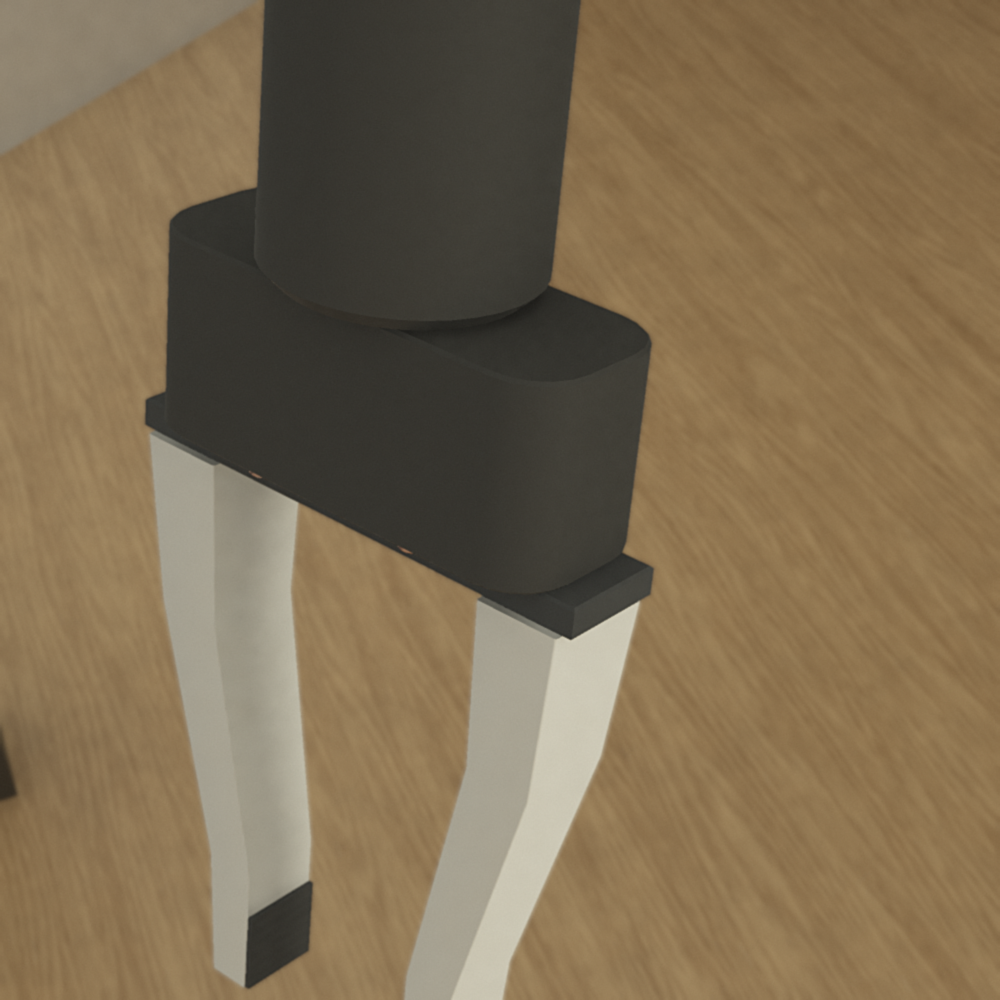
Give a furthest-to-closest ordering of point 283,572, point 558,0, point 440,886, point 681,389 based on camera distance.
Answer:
1. point 681,389
2. point 283,572
3. point 440,886
4. point 558,0

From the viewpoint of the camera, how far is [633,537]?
7.394 ft

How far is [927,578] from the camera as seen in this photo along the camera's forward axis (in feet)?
7.028

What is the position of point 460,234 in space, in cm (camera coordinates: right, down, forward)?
(-0.6, -4.0, 35.7)

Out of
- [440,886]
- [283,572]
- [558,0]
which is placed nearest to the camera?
[558,0]

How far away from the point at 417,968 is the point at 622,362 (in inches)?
4.98

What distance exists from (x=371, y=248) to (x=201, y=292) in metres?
0.046

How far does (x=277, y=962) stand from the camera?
46.7 centimetres

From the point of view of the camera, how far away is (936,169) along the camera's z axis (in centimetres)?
277.9

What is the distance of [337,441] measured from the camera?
1.255 ft

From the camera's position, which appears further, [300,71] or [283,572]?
[283,572]

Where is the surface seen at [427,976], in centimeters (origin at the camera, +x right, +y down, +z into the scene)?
(-1.3, 8.5, 42.5)

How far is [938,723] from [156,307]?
3.811 ft

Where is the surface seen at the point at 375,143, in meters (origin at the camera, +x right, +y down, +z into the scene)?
(-0.018, -0.052, 0.350)

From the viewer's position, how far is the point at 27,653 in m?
2.229

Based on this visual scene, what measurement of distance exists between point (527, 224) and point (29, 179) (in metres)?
2.812

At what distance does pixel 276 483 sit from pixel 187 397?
0.023 meters

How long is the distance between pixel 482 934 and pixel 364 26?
162mm

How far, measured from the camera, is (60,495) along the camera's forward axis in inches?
96.36

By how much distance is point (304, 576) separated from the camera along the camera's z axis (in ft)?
7.455

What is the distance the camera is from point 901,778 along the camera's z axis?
193.0 centimetres

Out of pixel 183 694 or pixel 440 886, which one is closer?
pixel 440 886

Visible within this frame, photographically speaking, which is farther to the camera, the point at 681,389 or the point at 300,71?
the point at 681,389
